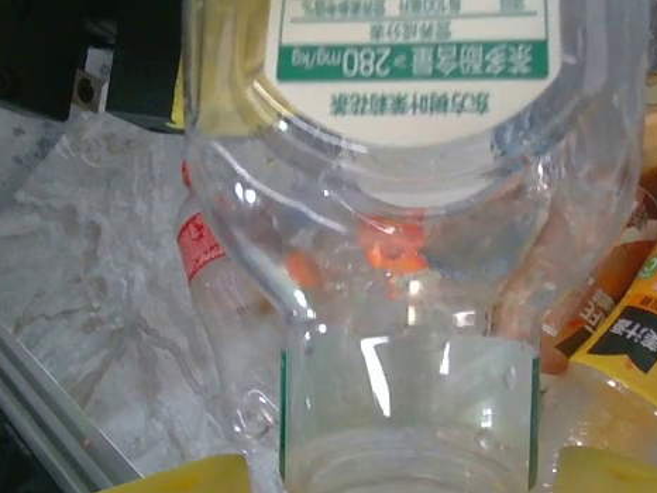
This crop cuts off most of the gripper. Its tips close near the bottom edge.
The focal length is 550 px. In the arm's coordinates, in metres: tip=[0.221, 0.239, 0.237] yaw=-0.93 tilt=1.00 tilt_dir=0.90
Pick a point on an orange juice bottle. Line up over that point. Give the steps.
Orange juice bottle: at (635, 395)
Spot straight below the gripper: (402, 478)
Offset right in the picture ~ 0.044 m
Offset up in the picture ~ 0.052 m
Picture right, in the arm's axes = (cos(yaw), sin(yaw)) = (cos(-0.93), sin(-0.93)) = (0.598, -0.802)
Picture up, in the arm's axes = (-sin(yaw), cos(yaw)) = (0.802, 0.598)
Move = offset right * picture right + offset up * picture up = 0.044 * (0.598, -0.802) + 0.052 * (0.802, 0.598) = (0.068, -0.004) m
Goal = tip + move = (0.221, 0.239) + (0.068, -0.004) = (0.289, 0.235) m
Distance to move = sqrt(0.068**2 + (-0.004)**2) = 0.068 m
Lined up before the move (within 0.02 m)? 0.068 >= 0.02, so no
